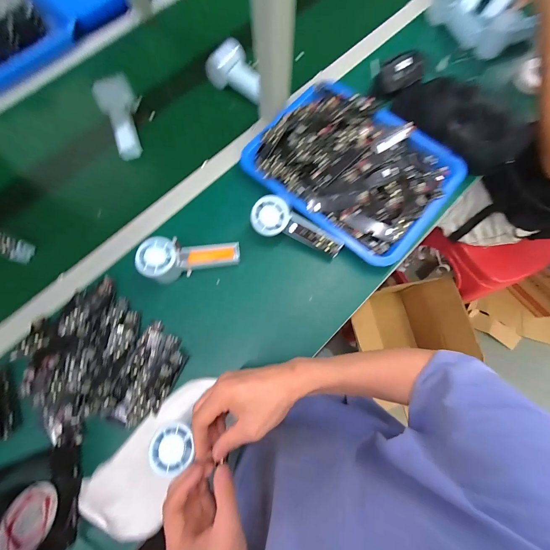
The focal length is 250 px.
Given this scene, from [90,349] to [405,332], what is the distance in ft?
3.278

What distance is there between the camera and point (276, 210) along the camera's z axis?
38.8 centimetres

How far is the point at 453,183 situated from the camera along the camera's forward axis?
0.437 metres

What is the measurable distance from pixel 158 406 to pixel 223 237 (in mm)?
320

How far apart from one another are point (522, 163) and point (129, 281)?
0.773m

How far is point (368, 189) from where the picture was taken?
1.340ft

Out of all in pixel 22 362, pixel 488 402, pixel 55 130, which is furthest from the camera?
pixel 55 130

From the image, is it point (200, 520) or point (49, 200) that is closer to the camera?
point (200, 520)

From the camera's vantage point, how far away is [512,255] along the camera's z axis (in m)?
0.740

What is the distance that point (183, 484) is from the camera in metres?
0.273

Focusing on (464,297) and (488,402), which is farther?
(464,297)

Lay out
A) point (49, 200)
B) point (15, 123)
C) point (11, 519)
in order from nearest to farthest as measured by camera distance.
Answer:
point (11, 519) → point (49, 200) → point (15, 123)

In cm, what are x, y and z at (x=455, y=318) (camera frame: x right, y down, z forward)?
(59.4, 14.4, 83.5)

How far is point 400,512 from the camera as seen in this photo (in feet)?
0.665

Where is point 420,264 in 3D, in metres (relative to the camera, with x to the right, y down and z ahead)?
(0.679, -0.050, 1.191)

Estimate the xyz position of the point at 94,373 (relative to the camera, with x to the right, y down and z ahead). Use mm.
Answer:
(-255, 139, 360)

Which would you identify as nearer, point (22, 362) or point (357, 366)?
point (357, 366)

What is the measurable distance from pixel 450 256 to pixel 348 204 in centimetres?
58.7

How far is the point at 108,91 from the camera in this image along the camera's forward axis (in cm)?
47.0

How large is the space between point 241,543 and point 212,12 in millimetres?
972

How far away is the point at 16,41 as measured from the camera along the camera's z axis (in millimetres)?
554

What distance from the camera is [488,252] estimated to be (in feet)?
2.452
